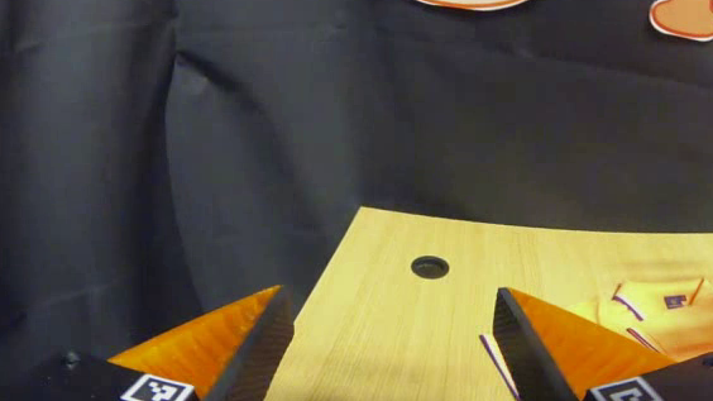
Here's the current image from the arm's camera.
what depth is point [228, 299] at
76 cm.
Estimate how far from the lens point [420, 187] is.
70 cm.
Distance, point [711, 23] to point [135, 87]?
84 cm.
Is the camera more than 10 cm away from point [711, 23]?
Yes.
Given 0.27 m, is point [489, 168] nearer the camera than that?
No.
